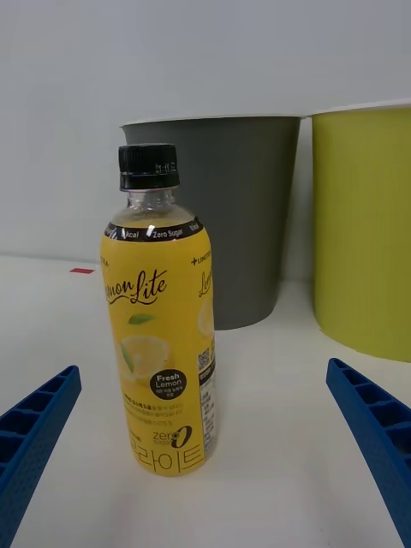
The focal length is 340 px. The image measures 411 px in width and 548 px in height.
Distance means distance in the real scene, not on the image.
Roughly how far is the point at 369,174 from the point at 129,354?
231 millimetres

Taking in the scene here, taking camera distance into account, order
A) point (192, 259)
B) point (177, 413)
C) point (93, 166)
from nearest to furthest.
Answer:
point (192, 259) → point (177, 413) → point (93, 166)

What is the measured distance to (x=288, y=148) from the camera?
33.5cm

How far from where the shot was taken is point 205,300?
18.5 centimetres

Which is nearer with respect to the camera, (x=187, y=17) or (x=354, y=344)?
(x=354, y=344)

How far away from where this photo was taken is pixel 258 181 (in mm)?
324

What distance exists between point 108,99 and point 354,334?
47.6cm

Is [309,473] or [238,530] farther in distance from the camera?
[309,473]

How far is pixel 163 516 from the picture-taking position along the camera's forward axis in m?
0.197

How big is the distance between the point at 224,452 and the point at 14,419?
0.166 meters

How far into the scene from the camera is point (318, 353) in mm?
343

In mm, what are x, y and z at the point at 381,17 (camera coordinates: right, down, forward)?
(202, -293, 376)

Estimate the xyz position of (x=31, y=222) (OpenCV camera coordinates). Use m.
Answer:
(-0.334, -0.106, 0.654)

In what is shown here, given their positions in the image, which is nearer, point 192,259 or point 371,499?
point 192,259

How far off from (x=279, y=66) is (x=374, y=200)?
0.846ft

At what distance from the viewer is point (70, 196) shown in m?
0.603

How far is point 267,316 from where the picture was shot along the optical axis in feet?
1.368

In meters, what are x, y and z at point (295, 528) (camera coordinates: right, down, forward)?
(0.053, 0.143, 0.188)

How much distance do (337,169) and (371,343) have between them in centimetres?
17.1

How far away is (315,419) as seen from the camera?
0.858 ft

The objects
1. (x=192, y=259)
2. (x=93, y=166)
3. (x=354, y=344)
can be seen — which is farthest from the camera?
(x=93, y=166)

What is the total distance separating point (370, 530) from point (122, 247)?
205 mm

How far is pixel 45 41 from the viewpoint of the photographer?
0.508 meters
